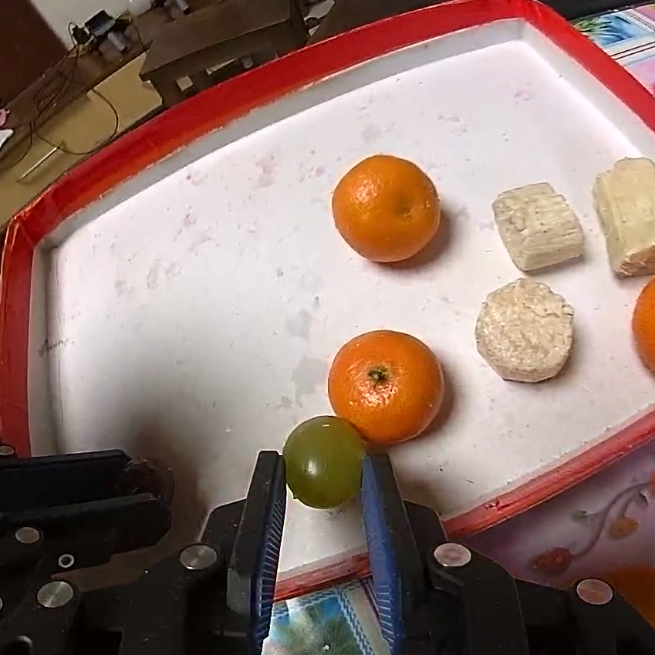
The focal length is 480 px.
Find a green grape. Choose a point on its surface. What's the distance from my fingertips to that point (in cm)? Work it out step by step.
Where the fingertips would meet: pixel (323, 474), depth ~ 12.9 cm
Green grape: pixel (326, 448), depth ~ 12.7 cm
Forward = object depth - fingertip depth = 12.7 - 12.9 = -0.2 cm
Right of the fingertips ~ 0.1 cm
Down from the fingertips ~ -0.8 cm
Total distance = sqrt(forward**2 + right**2 + down**2) = sqrt((-0.2)**2 + 0.1**2 + (-0.8)**2) = 0.8 cm
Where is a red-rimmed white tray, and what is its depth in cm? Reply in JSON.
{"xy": [180, 288], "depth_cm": 19.3}
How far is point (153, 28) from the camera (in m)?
1.273
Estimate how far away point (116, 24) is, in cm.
121.0
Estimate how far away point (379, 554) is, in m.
0.087
